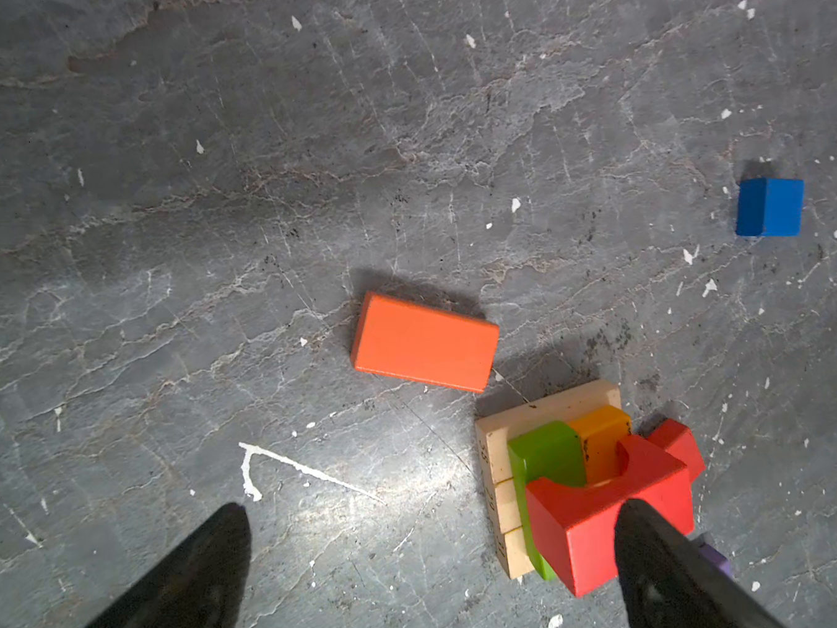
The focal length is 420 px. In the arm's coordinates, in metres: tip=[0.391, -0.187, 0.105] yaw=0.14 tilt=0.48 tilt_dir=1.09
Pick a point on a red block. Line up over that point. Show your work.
Red block: pixel (573, 514)
Going straight down, the gripper lands at: (368, 396)
Gap right in the picture ≈ 0.069 m
Gap up in the picture ≈ -0.034 m
Picture right, in the arm's axes = (cos(yaw), sin(yaw)) = (cos(0.14), sin(0.14)) = (0.990, 0.140)
Picture up, in the arm's axes = (-sin(yaw), cos(yaw)) = (-0.140, 0.990)
Move = gap right * picture right + gap up * picture up = 0.069 * (0.990, 0.140) + (-0.034) * (-0.140, 0.990) = (0.073, -0.024) m
Goal = tip + move = (0.391, -0.187) + (0.073, -0.024) = (0.464, -0.211) m
Length of the move = sqrt(0.073^2 + (-0.024)^2) = 0.077 m
Already lined up (within 0.02 m)? 0.077 >= 0.02, so no
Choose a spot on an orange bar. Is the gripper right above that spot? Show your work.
Orange bar: pixel (420, 344)
Going straight down, the gripper lands at: (368, 396)
Gap right in the picture ≈ 0.019 m
Gap up in the picture ≈ 0.024 m
Picture right, in the arm's axes = (cos(yaw), sin(yaw)) = (cos(0.14), sin(0.14)) = (0.990, 0.140)
Picture up, in the arm's axes = (-sin(yaw), cos(yaw)) = (-0.140, 0.990)
Move = gap right * picture right + gap up * picture up = 0.019 * (0.990, 0.140) + 0.024 * (-0.140, 0.990) = (0.015, 0.026) m
Goal = tip + move = (0.391, -0.187) + (0.015, 0.026) = (0.406, -0.161) m
Length of the move = sqrt(0.015^2 + 0.026^2) = 0.030 m
Lined up (within 0.02 m)? 0.030 >= 0.02, so no
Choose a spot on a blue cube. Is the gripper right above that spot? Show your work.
Blue cube: pixel (771, 197)
Going straight down, the gripper lands at: (368, 396)
Gap right in the picture ≈ 0.217 m
Gap up in the picture ≈ 0.088 m
Picture right, in the arm's axes = (cos(yaw), sin(yaw)) = (cos(0.14), sin(0.14)) = (0.990, 0.140)
Picture up, in the arm's axes = (-sin(yaw), cos(yaw)) = (-0.140, 0.990)
Move = gap right * picture right + gap up * picture up = 0.217 * (0.990, 0.140) + 0.088 * (-0.140, 0.990) = (0.203, 0.117) m
Goal = tip + move = (0.391, -0.187) + (0.203, 0.117) = (0.594, -0.070) m
Length of the move = sqrt(0.203^2 + 0.117^2) = 0.234 m
Lined up (within 0.02 m)? 0.234 >= 0.02, so no
